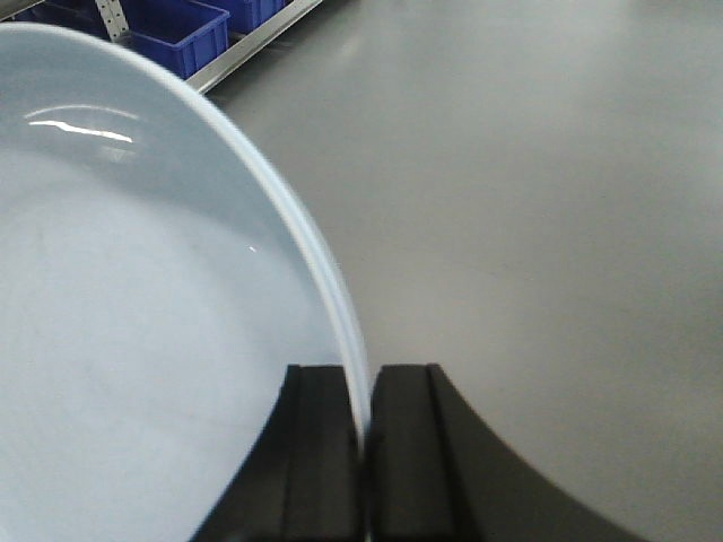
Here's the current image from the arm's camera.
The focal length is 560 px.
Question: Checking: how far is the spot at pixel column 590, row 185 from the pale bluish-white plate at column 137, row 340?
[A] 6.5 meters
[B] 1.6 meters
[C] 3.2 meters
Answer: [B] 1.6 meters

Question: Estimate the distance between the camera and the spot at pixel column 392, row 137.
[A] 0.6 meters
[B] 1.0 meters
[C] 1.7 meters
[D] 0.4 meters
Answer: [C] 1.7 meters

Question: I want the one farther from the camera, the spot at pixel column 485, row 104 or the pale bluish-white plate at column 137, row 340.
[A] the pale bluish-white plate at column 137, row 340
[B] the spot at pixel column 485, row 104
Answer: [B] the spot at pixel column 485, row 104

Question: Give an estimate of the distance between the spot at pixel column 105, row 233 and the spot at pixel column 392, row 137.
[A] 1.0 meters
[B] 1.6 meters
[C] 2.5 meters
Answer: [B] 1.6 meters

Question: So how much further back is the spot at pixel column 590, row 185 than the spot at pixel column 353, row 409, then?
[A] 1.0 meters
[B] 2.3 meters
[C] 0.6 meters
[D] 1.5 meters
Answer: [D] 1.5 meters

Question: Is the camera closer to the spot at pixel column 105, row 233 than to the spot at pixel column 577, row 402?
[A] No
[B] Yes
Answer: [B] Yes

